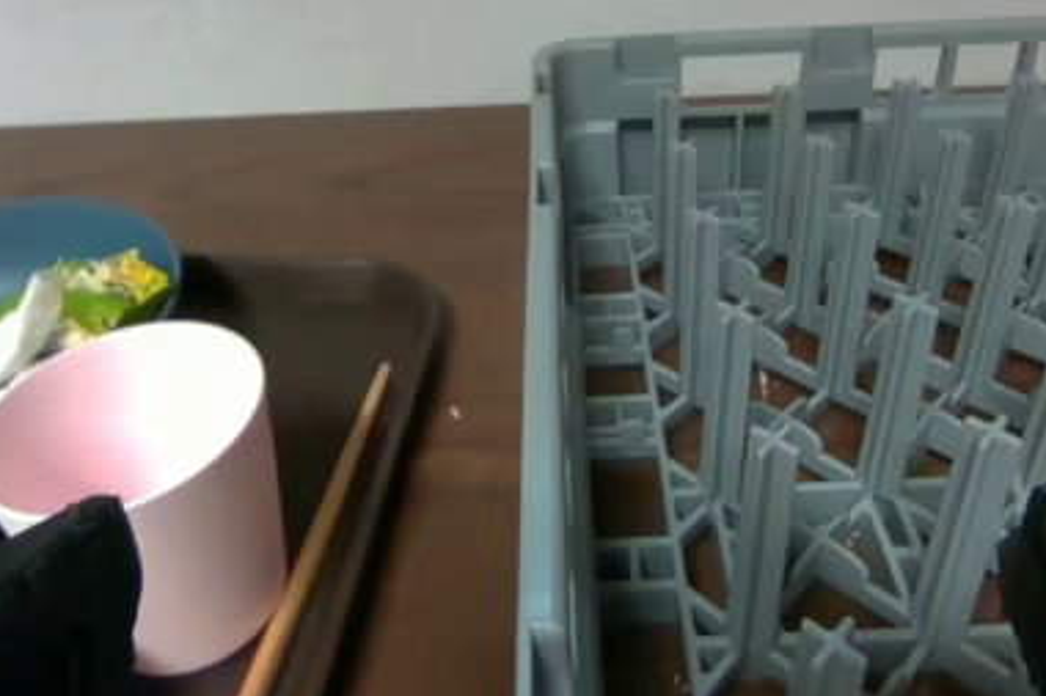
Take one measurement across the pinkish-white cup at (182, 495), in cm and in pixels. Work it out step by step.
Actual size ≈ 9.8 cm
Edge pixels: (51, 359), (280, 597)
Apparent size = sqrt((280 - 51)^2 + (597 - 359)^2) = 330 px
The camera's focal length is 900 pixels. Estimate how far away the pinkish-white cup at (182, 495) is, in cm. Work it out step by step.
Depth = focal length * actual size / apparent size = 900 * 9.8 / 330 = 26.7 cm
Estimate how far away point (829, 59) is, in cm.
43.8
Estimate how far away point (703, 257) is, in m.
0.304
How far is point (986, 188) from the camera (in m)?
0.425
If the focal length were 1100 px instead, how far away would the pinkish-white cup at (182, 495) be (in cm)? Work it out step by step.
Depth = focal length * actual size / apparent size = 1100 * 9.8 / 330 = 32.7 cm
